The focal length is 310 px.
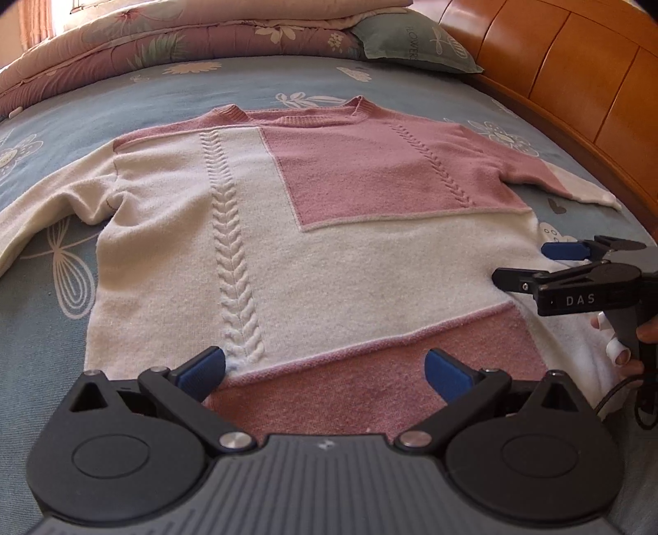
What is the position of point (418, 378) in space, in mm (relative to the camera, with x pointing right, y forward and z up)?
(53, 162, -57)

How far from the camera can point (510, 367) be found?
17.5 centimetres

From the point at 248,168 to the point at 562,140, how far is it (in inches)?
33.94

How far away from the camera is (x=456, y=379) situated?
0.110 meters

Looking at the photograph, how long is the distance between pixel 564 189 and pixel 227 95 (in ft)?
1.922

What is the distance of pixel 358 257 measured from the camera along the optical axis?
0.212 m

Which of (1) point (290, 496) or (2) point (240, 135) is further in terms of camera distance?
(2) point (240, 135)

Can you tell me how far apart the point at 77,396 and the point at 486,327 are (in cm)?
22.4

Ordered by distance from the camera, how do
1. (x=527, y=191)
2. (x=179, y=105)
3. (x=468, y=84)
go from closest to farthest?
(x=527, y=191)
(x=179, y=105)
(x=468, y=84)

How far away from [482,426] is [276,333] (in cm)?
12.5

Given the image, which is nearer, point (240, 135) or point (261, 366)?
point (261, 366)

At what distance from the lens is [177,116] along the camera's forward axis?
1.169ft

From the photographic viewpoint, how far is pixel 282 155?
289 mm

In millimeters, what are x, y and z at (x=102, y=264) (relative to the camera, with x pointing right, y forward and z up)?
(-155, 172, 9)

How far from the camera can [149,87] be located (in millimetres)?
450

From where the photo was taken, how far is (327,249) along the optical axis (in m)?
0.212

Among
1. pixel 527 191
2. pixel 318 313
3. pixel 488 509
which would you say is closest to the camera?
pixel 488 509

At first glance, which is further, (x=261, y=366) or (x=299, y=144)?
(x=299, y=144)

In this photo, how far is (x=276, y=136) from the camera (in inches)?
12.48

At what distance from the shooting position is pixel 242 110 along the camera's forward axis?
38.6 cm

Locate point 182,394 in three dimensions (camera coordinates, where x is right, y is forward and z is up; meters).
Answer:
(-0.042, 0.078, -0.034)

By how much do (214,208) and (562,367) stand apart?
0.302 m

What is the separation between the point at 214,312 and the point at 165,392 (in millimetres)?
95
